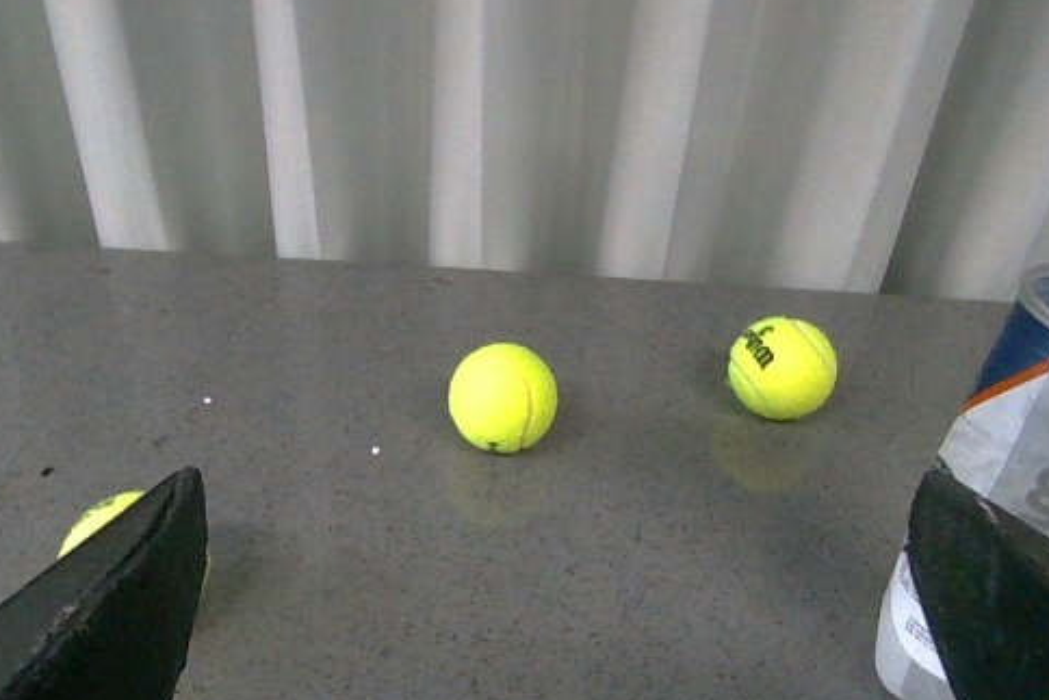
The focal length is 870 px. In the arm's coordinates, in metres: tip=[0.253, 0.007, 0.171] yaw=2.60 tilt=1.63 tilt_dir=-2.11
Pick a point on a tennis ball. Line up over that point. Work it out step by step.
Tennis ball: pixel (501, 397)
Going straight down, the gripper lands: below the picture
Offset right in the picture ≈ 0.016 m
Offset up in the picture ≈ 0.352 m
Picture right, in the arm's axes = (cos(yaw), sin(yaw)) = (cos(2.60), sin(2.60)) = (-0.857, 0.516)
Picture up, in the arm's axes = (-sin(yaw), cos(yaw)) = (-0.516, -0.857)
Move = offset right · picture right + offset up · picture up = 0.016 · (-0.857, 0.516) + 0.352 · (-0.516, -0.857) = (-0.195, -0.293) m
Target = tip + move = (0.253, 0.007) + (-0.195, -0.293) = (0.058, -0.286) m
Length of the move = √((-0.195)² + (-0.293)²) = 0.352 m
Lined up before the move (within 0.02 m)? 0.352 ≥ 0.02, so no
